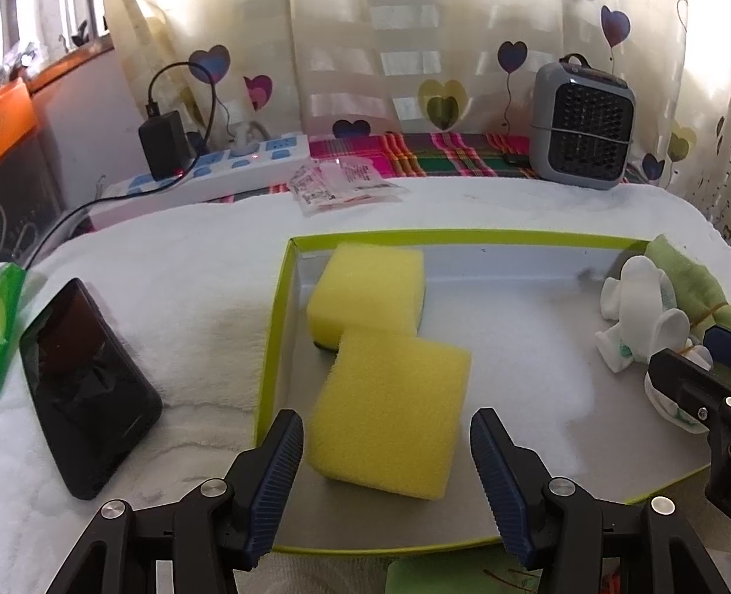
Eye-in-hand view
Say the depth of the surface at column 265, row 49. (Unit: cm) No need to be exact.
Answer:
33
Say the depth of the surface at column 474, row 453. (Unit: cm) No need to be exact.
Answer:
10
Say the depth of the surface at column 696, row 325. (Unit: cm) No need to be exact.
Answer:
14
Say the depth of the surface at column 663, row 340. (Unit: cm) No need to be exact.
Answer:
13
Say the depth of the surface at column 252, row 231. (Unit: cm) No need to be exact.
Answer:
26
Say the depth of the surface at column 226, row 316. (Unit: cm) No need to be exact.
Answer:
20
